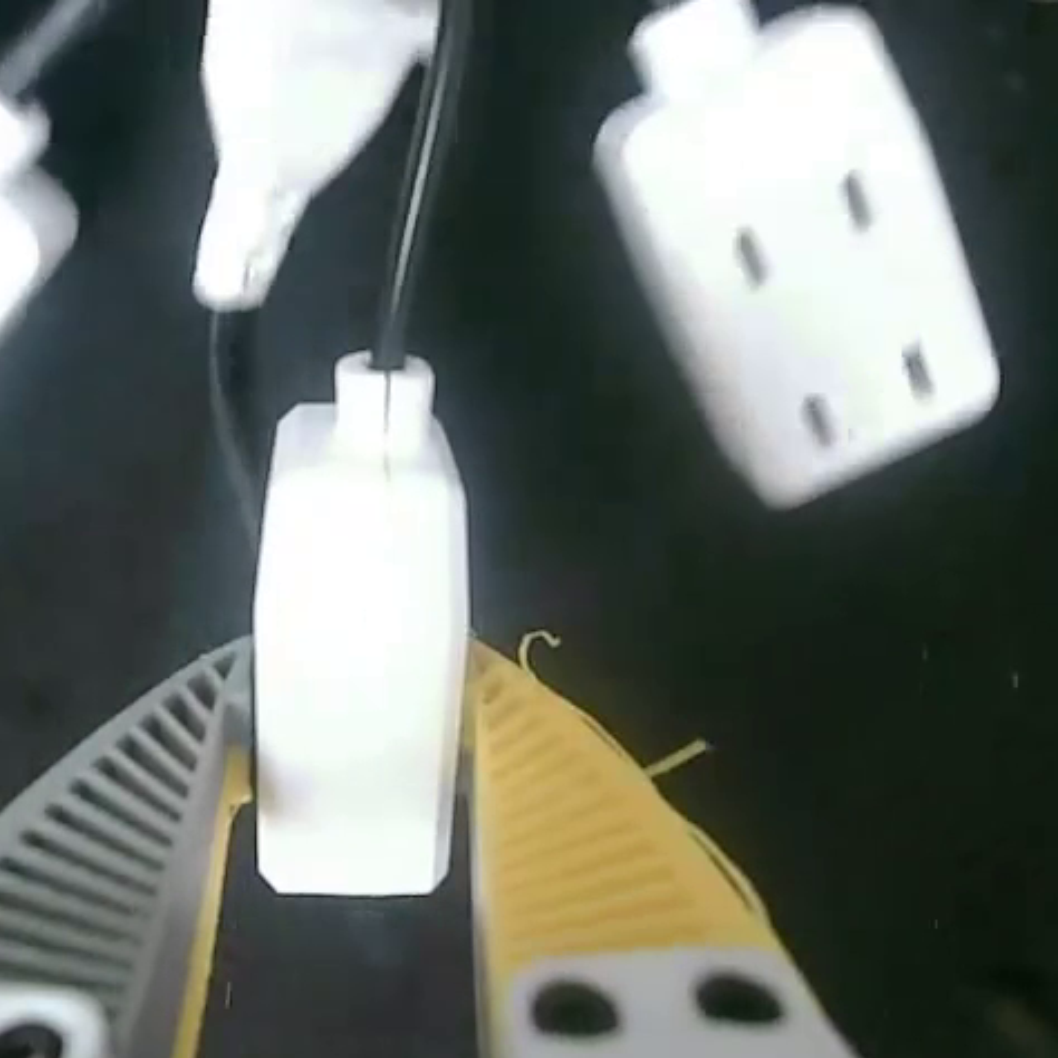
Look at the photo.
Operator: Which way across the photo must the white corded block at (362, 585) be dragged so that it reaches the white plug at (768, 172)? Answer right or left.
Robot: Right
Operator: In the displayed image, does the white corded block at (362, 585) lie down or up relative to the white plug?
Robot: Down
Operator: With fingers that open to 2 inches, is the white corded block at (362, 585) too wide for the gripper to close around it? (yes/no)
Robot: No
